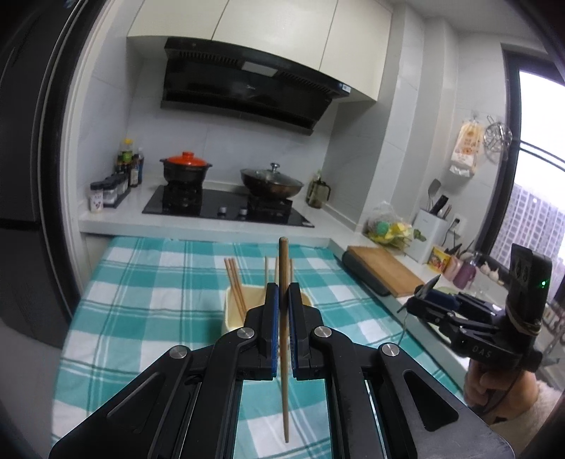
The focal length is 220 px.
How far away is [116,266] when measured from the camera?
0.48 metres

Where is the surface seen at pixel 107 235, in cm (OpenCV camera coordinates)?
(-61.0, 0.6, 59.0)

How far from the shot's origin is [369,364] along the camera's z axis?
6.2 cm

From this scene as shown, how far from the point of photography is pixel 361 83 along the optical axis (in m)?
0.85

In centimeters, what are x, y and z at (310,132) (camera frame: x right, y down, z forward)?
(17.4, -60.0, 118.3)

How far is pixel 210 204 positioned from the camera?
0.93 metres

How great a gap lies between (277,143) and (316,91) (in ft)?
1.33

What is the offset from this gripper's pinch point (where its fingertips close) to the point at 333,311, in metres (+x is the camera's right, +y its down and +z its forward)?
(0.148, 0.182, 0.437)

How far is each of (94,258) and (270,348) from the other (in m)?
0.87

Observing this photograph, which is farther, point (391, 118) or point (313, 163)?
point (313, 163)

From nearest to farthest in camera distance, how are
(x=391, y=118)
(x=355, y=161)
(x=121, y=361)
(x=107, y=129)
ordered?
(x=121, y=361) < (x=107, y=129) < (x=391, y=118) < (x=355, y=161)

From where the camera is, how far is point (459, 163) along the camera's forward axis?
2.467 feet

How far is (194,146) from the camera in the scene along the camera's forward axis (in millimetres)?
1076

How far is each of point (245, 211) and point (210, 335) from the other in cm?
57.9

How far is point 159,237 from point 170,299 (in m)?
0.29

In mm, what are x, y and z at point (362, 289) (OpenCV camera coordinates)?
(287, 196, 711)

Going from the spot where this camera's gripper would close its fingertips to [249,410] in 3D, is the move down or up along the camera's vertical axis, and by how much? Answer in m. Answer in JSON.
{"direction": "down", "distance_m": 0.256}

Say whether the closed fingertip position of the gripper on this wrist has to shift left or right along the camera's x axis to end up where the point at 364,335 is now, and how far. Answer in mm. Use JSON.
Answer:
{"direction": "right", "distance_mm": 219}

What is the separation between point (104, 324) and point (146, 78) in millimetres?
1192

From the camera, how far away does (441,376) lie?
35.6cm

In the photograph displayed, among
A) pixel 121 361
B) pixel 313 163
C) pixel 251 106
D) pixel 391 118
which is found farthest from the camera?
pixel 313 163

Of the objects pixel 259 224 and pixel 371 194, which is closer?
pixel 259 224

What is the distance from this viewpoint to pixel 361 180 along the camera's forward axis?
1.06m

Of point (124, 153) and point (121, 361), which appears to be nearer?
point (121, 361)

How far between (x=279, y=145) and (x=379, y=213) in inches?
27.76

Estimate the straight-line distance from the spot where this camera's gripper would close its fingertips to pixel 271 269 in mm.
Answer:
569

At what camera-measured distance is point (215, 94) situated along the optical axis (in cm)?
87.1
